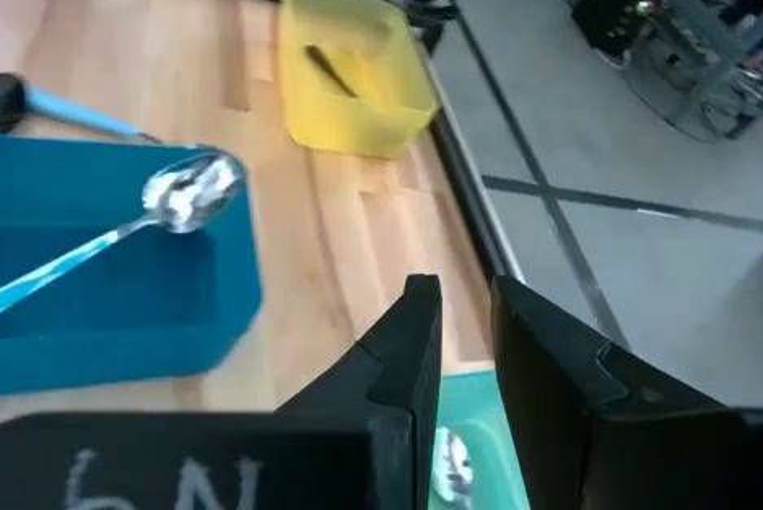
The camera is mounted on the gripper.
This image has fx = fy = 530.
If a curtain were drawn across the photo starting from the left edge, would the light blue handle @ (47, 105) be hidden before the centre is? yes
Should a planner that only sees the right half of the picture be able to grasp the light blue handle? no
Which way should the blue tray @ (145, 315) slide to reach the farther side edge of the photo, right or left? right
